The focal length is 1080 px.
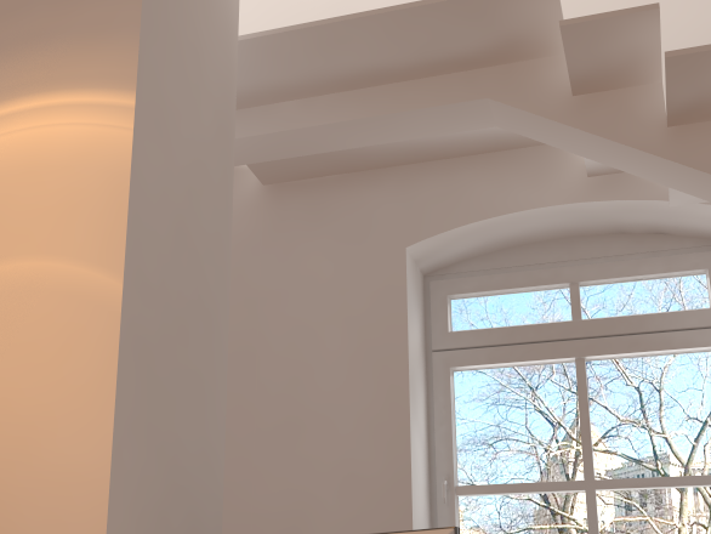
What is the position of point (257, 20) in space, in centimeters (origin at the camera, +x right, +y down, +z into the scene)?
(-48, -120, 527)

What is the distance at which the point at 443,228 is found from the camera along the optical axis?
4608mm

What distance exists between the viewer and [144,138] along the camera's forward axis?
9.50 ft

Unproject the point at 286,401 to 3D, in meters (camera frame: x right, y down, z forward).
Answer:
(-0.29, 0.57, 4.52)

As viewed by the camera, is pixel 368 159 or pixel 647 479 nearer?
pixel 647 479

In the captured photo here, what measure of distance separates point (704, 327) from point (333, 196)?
1.65 m

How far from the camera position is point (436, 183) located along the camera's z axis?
4.69 meters

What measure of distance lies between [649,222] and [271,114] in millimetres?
1649

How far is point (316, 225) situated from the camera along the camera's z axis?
4778mm

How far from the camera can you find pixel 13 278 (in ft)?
9.08

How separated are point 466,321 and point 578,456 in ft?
3.48

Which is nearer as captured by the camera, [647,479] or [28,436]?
[28,436]

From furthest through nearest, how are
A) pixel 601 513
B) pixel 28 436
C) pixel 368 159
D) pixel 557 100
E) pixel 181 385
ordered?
pixel 601 513, pixel 368 159, pixel 557 100, pixel 181 385, pixel 28 436

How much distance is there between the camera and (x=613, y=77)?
3.80 m

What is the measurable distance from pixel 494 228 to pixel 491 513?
87.0 inches

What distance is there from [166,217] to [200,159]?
35 cm

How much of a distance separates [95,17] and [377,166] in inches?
77.6

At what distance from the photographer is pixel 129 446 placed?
8.53ft

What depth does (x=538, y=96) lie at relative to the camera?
395cm

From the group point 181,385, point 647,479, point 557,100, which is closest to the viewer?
point 181,385

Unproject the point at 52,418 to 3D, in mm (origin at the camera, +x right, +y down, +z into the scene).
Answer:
(-745, 371, 2588)

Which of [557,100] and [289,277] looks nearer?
[557,100]

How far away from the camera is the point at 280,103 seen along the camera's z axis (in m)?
4.25
